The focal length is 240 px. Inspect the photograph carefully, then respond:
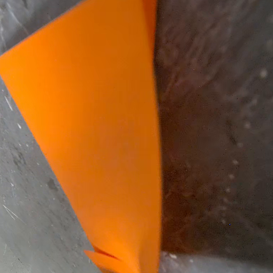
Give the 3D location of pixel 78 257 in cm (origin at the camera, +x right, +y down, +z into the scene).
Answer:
(-5.1, 10.1, 20.7)

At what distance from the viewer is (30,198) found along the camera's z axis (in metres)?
0.208

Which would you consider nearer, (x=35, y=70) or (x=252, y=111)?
(x=252, y=111)

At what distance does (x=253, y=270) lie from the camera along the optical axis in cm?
7.3

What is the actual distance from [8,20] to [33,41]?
0.69 inches

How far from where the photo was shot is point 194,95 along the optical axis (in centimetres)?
6.0

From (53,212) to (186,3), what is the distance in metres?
0.174

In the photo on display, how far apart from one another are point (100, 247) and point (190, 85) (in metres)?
0.120

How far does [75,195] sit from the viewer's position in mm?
132

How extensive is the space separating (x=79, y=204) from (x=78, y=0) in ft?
0.318

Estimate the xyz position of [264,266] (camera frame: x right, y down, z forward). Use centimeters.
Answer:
(4.0, 3.8, 6.9)

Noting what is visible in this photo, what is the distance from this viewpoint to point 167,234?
9.6 centimetres

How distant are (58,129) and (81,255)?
13.0 cm

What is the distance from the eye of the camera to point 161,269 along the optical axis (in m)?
0.114

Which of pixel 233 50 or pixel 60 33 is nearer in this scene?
pixel 233 50

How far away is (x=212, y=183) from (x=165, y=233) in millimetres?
40

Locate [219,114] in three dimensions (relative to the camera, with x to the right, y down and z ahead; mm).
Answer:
(20, -5, 57)

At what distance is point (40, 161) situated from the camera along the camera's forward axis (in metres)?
0.151

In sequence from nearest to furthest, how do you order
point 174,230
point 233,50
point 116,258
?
point 233,50, point 174,230, point 116,258

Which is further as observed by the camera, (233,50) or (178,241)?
(178,241)

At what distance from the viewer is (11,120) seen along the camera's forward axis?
14.8 cm

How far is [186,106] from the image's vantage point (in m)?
0.062

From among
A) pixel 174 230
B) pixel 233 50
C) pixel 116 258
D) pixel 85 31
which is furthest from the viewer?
pixel 116 258
